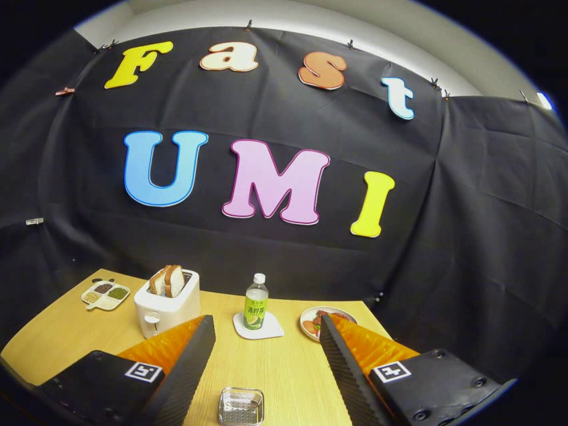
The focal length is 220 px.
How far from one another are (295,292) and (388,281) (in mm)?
508

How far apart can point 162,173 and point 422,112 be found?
4.296ft

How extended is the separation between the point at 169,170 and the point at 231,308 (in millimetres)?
646

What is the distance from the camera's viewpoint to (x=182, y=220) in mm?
797

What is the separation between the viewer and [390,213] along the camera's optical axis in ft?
3.080

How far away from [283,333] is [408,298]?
2.434 feet

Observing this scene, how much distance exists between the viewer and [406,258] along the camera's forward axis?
100.0 centimetres

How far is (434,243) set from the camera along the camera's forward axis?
891 millimetres

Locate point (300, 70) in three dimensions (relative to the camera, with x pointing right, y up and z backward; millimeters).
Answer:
(80, 720, -763)

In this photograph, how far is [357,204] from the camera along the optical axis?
904 mm

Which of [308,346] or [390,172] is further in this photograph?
[390,172]

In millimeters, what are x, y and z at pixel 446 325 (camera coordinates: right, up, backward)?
(795, -583, -694)

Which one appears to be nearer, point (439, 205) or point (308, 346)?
point (308, 346)

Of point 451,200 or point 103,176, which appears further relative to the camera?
point 451,200

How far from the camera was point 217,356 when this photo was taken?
17.13 inches

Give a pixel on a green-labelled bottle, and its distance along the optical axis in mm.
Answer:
(255,302), 544 mm

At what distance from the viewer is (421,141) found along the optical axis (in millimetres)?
914

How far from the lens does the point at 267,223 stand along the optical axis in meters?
0.853

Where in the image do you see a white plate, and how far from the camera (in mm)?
(316, 317), 661 mm

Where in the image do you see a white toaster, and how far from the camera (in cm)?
[167, 304], 40.8 cm

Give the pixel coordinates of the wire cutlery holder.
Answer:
[241,409]

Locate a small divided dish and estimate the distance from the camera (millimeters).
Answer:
(105, 294), 540 millimeters

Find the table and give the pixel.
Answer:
(66, 338)
